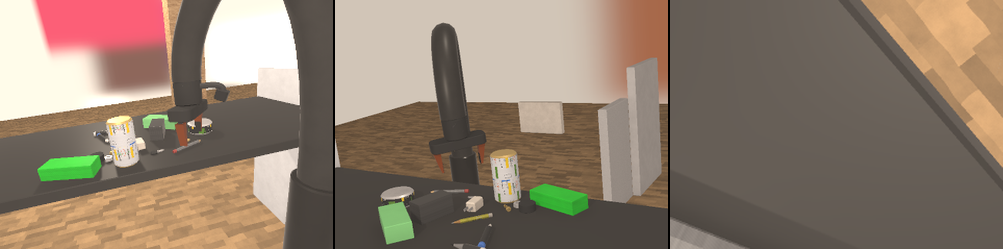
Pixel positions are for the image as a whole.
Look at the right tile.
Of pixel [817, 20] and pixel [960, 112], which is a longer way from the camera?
pixel [960, 112]
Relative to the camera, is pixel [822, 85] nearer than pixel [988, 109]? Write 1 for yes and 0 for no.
1
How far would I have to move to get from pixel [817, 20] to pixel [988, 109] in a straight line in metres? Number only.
0.772
